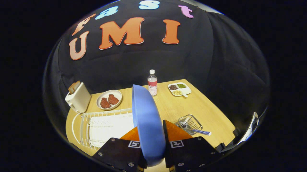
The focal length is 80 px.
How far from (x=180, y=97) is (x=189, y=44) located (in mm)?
529

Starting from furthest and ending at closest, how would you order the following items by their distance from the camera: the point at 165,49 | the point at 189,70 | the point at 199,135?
the point at 189,70 → the point at 165,49 → the point at 199,135

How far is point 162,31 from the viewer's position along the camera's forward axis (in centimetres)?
42.3

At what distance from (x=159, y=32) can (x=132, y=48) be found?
0.789 ft

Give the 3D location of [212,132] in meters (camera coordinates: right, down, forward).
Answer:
(0.270, 0.237, 0.242)

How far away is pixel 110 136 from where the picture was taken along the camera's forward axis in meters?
0.239

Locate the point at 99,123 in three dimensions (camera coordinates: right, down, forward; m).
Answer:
(-0.294, 0.206, 0.289)

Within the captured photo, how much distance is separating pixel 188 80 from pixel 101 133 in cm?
88.4

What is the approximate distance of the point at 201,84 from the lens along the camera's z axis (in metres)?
0.820

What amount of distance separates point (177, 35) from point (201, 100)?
0.592m

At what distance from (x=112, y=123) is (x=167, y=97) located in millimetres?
374

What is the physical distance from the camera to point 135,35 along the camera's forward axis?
404 mm

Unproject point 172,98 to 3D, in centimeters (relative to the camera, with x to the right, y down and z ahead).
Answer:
(10.7, 7.1, 48.8)

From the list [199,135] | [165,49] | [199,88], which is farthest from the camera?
[199,88]

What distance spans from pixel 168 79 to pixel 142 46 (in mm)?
409

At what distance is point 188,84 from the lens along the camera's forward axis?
0.640 meters

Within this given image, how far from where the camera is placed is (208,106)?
0.403m

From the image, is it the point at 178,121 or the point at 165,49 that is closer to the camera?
the point at 178,121

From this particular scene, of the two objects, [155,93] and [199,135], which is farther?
[155,93]

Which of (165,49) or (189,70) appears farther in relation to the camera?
(189,70)

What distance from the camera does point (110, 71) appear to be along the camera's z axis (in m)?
0.527

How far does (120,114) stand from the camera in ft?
1.194

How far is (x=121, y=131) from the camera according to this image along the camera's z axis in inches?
10.95
